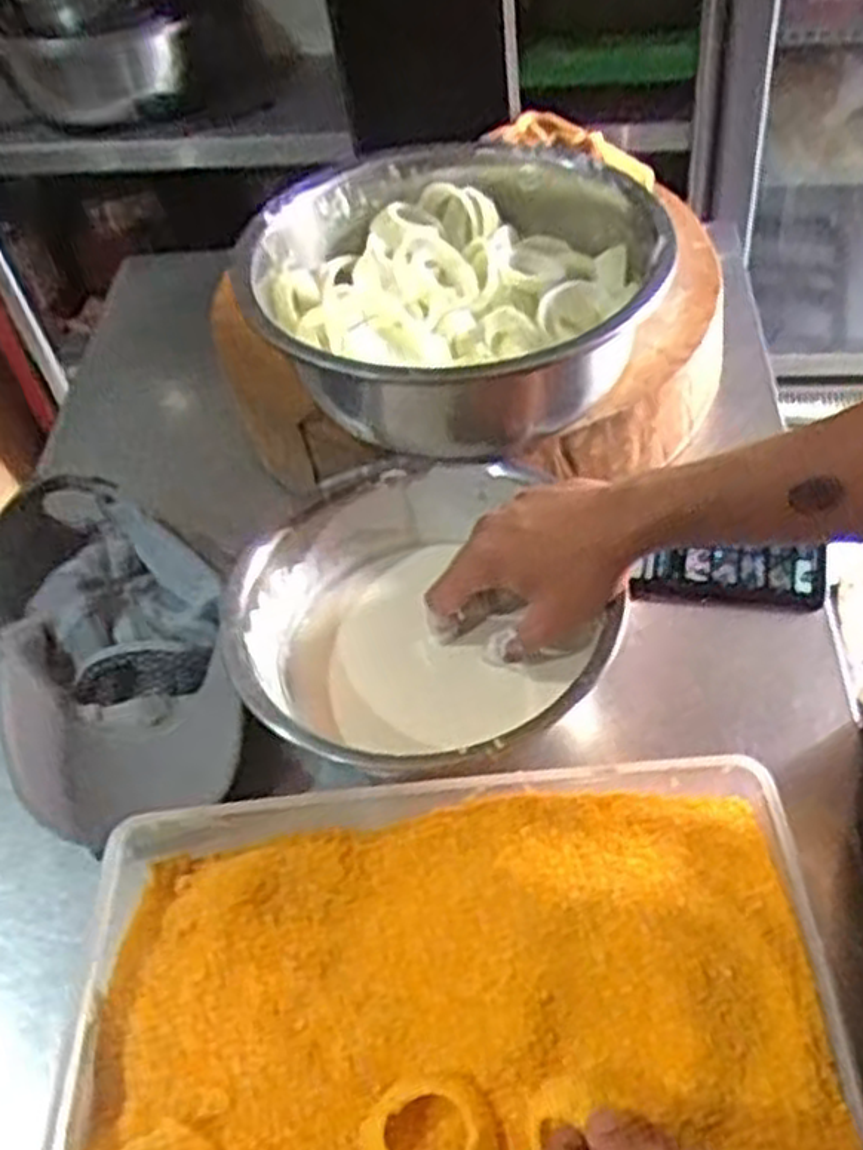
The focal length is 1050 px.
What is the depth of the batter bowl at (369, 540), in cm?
64.7
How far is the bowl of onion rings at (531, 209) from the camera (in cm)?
70.6
